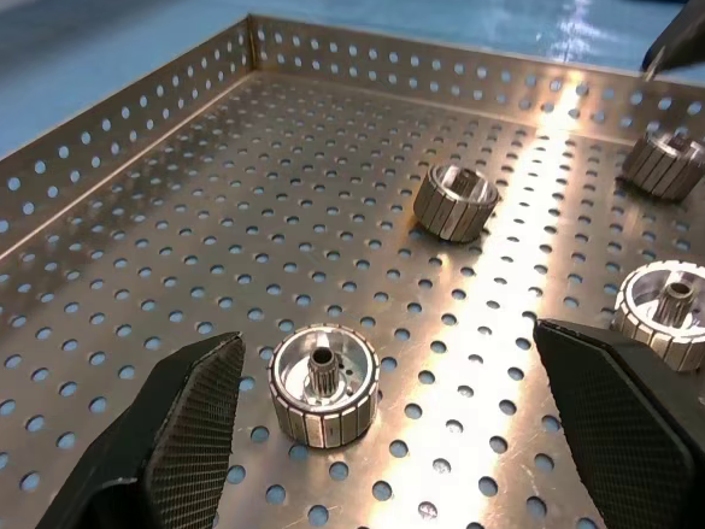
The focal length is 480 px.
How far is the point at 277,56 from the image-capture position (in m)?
0.34

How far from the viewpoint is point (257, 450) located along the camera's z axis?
0.15m

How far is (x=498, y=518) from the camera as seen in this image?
5.48 inches

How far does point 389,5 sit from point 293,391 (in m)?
0.41

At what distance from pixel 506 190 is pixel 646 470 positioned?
0.682 feet

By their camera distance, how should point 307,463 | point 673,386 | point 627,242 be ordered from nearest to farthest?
point 673,386 → point 307,463 → point 627,242

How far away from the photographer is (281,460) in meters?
0.15

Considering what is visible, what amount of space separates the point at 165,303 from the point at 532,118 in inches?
9.70

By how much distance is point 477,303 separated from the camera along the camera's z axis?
202 mm

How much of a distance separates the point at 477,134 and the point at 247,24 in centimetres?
18.0

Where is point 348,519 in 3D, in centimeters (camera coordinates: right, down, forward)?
(-0.1, 7.6, 13.8)

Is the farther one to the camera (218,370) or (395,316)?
(395,316)

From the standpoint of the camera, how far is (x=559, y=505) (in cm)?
14.2

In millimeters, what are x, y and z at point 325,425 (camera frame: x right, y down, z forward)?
(-8, 50, 147)

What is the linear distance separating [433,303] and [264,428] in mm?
86

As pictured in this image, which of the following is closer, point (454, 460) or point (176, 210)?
point (454, 460)

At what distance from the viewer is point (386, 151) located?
0.947ft

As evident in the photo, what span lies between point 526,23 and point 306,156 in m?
0.27

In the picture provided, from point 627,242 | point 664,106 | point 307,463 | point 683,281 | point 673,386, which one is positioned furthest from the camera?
point 664,106

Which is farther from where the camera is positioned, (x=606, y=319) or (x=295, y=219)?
(x=295, y=219)

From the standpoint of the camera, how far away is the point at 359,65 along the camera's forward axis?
32.5 cm

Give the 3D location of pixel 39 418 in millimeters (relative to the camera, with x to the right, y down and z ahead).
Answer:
(-110, 54, 163)

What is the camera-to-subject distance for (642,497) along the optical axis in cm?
6.8
